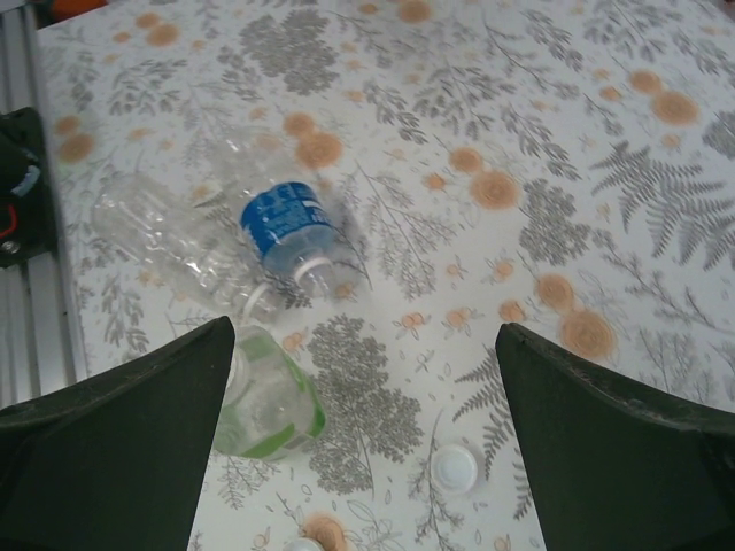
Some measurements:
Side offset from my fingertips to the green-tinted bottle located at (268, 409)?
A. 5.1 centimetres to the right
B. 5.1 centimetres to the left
B
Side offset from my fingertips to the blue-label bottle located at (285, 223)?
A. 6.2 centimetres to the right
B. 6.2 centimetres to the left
B
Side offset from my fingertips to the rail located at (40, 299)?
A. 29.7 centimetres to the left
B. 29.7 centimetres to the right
A
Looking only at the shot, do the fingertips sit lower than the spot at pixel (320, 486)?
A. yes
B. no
B
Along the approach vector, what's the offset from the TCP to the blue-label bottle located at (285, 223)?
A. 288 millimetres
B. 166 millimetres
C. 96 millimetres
B
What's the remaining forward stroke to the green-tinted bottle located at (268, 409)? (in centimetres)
1.5 centimetres
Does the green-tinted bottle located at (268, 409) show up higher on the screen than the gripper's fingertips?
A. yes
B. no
B
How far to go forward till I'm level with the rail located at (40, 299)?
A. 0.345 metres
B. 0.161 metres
B
